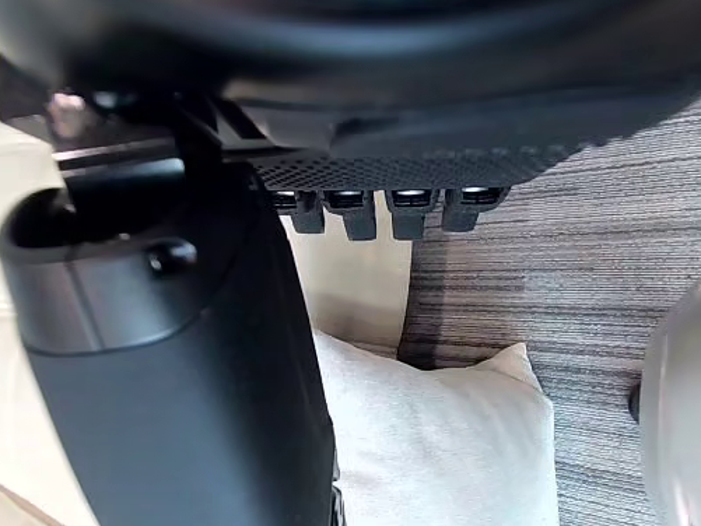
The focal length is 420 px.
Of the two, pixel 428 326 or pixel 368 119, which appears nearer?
pixel 368 119

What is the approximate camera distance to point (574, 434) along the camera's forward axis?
544 mm

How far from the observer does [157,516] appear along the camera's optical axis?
5.1 centimetres

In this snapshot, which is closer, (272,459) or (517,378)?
(272,459)

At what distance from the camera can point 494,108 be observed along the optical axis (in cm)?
5.1

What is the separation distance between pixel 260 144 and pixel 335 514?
0.229 ft

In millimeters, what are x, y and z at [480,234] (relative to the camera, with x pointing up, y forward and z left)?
(43, 653, -203)

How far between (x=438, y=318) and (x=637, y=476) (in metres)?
0.328

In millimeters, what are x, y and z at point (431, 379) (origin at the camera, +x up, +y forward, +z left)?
(-108, 378, -75)

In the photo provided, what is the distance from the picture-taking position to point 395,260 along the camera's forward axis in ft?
2.104

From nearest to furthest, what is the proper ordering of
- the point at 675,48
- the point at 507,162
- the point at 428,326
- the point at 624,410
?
1. the point at 675,48
2. the point at 507,162
3. the point at 624,410
4. the point at 428,326

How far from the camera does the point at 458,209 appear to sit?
115 millimetres

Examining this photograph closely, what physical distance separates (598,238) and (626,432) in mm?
260

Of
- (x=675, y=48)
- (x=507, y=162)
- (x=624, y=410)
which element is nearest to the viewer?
(x=675, y=48)

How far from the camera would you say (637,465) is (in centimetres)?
50.5

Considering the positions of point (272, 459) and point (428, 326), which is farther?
point (428, 326)

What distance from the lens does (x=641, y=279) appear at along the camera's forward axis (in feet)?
1.768

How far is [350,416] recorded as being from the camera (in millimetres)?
303

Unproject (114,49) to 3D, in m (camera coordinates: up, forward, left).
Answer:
(0.022, 0.046, 0.024)

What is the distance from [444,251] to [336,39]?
650 mm

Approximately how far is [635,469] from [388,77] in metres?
0.647

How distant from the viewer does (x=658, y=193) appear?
1.802ft
